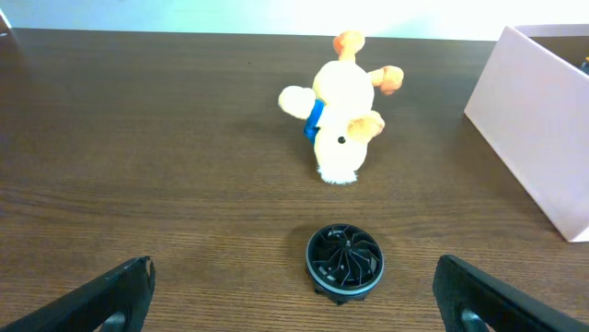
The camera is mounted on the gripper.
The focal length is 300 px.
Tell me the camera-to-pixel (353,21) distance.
53 centimeters

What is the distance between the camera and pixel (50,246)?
23 centimeters

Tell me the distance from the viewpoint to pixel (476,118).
34 centimeters

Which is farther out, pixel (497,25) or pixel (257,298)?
Pixel (497,25)

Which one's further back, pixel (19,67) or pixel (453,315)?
Pixel (19,67)

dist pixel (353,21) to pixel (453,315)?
54 centimeters

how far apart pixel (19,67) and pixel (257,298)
52 centimeters

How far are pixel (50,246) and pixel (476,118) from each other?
43 centimeters

